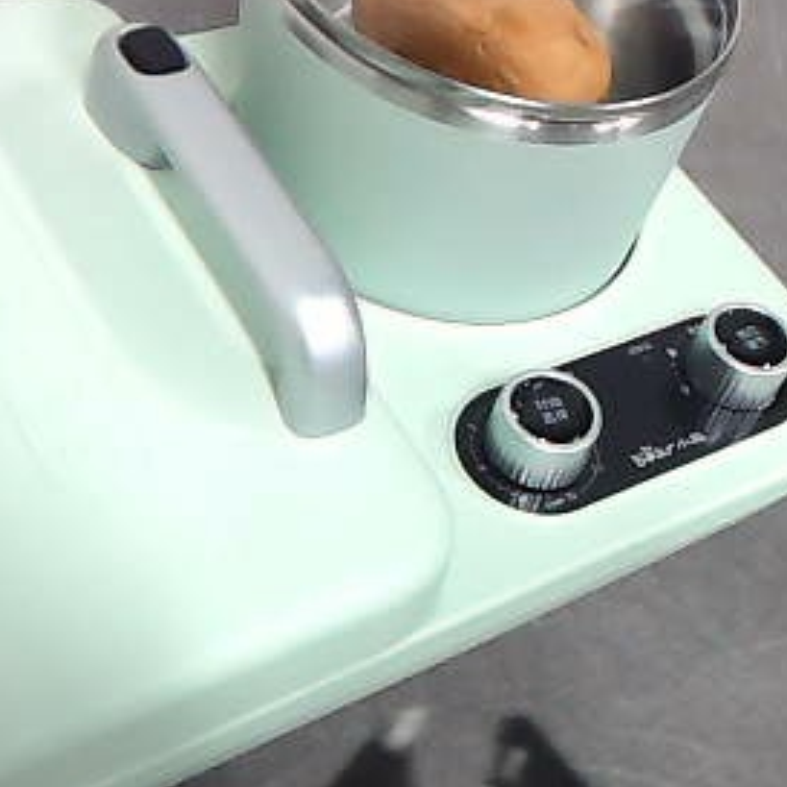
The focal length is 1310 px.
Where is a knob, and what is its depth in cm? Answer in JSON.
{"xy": [546, 416], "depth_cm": 40.3}
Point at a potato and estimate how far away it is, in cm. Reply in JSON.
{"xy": [465, 7], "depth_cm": 40.5}
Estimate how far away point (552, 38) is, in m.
0.406
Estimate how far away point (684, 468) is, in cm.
42.0
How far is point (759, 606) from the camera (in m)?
0.467
